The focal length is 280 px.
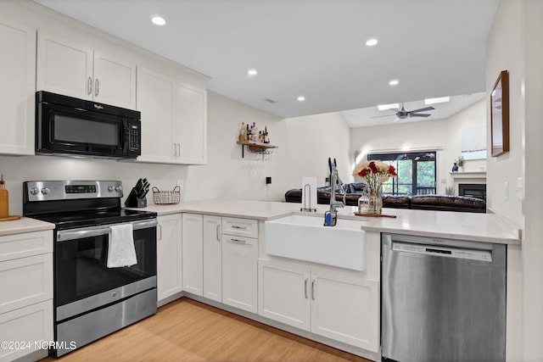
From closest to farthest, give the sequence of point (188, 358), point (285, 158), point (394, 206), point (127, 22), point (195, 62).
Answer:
1. point (188, 358)
2. point (127, 22)
3. point (195, 62)
4. point (394, 206)
5. point (285, 158)

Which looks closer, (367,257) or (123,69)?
(367,257)

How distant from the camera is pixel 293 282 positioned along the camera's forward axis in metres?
2.04

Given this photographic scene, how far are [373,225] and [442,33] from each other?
1797 mm

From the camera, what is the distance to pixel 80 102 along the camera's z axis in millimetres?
2156

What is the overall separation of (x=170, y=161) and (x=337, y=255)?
6.50 feet

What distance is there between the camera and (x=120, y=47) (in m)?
2.48

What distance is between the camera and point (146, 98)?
2684 millimetres

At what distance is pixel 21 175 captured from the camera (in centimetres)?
212

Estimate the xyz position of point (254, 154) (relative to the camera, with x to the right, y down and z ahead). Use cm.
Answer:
(-30, -45, 475)

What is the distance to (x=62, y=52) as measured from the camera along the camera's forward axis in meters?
2.11

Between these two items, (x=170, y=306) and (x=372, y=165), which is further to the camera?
(x=170, y=306)

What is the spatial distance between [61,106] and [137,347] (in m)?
1.81

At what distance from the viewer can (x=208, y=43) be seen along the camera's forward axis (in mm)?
2529

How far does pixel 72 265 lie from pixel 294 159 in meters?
4.80

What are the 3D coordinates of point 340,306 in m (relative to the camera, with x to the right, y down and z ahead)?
(0.45, 0.83, 1.84)

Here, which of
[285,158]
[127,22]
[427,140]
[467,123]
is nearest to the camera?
[127,22]

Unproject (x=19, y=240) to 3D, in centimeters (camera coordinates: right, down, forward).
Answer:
(-147, 35, 163)

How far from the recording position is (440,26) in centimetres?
224

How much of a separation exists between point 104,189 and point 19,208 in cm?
60

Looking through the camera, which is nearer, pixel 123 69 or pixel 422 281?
pixel 422 281

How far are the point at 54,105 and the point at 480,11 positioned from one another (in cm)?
317

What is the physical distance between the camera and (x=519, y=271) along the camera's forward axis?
1.38 meters
